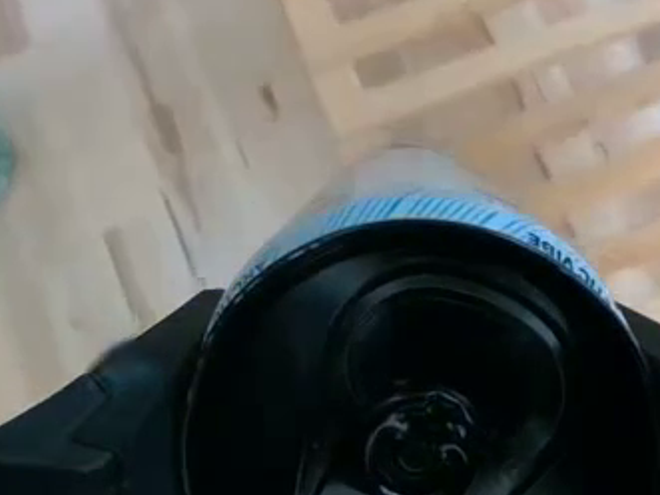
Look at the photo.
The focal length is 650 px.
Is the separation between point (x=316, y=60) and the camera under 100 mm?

no

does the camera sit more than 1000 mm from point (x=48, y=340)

no

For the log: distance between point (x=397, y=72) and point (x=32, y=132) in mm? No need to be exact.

277

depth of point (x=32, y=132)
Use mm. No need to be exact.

417

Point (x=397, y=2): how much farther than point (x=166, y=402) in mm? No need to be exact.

169

